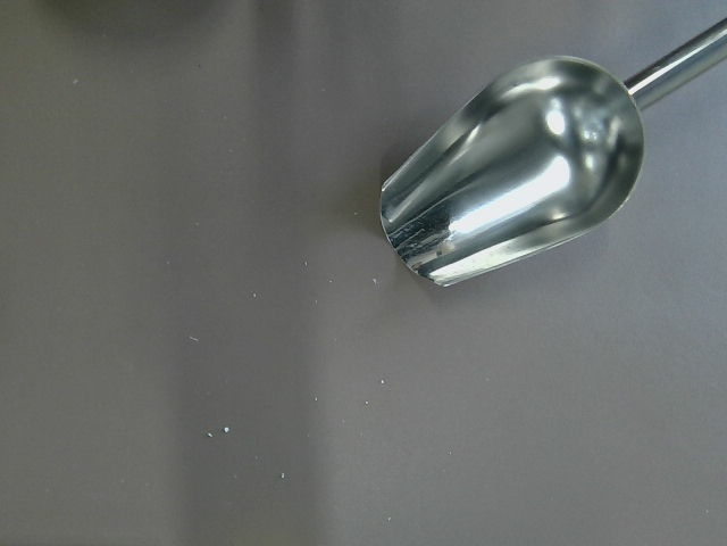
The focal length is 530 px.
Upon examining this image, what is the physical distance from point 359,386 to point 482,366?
7.7 cm

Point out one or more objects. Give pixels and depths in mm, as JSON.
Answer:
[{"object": "scoop", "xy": [511, 171], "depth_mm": 289}]

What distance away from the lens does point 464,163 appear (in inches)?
11.52

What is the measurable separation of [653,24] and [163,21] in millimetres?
296

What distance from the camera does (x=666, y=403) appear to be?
12.68 inches

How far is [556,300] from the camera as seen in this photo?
32.1 cm

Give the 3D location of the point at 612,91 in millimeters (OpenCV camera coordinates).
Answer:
(128, -93, 271)

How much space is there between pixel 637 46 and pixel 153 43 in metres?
0.292

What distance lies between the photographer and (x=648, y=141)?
0.316m

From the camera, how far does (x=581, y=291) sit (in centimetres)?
32.0

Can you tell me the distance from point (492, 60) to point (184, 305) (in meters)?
0.239

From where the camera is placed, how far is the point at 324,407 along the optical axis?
32.6cm

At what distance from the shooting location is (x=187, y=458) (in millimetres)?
329

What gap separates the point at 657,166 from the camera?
317 millimetres

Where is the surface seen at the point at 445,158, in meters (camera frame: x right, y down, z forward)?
(0.046, -0.063, 0.296)
